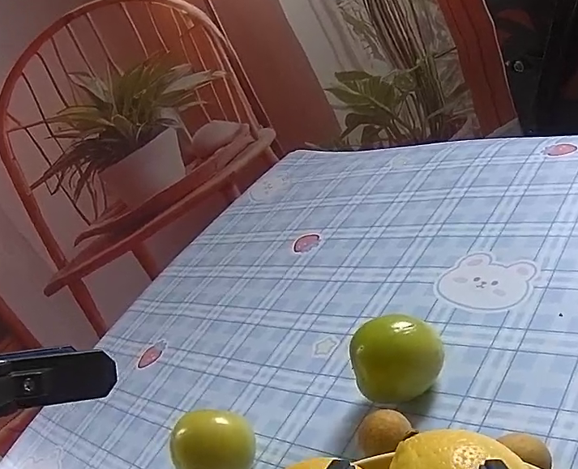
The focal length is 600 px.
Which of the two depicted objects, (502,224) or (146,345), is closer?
(502,224)

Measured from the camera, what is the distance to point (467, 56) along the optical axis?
116.7 cm

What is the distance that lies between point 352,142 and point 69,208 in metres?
0.524

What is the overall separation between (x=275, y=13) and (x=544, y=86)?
2.027ft

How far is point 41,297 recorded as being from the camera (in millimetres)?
971

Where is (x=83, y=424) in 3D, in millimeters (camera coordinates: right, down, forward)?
(-175, 148, 463)

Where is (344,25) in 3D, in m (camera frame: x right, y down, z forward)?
(0.089, -0.386, 1.067)

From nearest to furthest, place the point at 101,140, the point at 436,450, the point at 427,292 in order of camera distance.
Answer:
the point at 436,450 < the point at 427,292 < the point at 101,140

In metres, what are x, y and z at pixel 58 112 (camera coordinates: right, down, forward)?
(-0.375, -0.203, 0.916)

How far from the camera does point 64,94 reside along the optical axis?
0.913m

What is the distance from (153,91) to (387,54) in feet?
1.448

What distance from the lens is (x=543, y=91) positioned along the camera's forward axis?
1234 mm

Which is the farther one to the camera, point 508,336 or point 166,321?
point 166,321

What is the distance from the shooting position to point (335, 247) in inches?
19.37

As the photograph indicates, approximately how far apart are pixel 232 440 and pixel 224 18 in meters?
0.829

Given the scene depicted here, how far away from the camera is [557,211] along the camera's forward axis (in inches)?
15.31

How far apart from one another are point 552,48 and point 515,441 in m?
1.120

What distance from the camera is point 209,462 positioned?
304 mm

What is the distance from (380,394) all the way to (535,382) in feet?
0.260

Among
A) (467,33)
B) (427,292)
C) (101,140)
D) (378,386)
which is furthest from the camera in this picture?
(467,33)

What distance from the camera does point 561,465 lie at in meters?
0.231

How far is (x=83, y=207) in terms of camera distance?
0.972 metres
